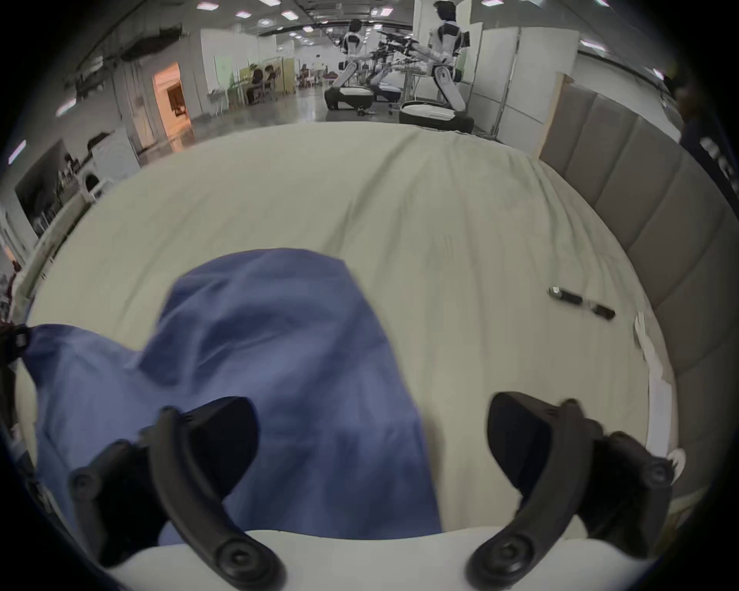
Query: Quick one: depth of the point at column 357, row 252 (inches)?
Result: I'd say 7.5in.
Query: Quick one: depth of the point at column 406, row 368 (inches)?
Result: I'd say 5.4in.
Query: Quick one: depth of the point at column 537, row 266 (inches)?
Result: I'd say 7.7in.
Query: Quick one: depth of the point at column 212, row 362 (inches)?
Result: I'd say 5.0in.
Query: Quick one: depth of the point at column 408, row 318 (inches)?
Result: I'd say 6.2in.
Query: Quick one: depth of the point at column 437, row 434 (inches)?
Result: I'd say 4.5in.
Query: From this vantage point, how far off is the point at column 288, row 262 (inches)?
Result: It's 7.0in away.
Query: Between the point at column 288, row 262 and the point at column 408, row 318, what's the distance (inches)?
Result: It's about 4.3in.
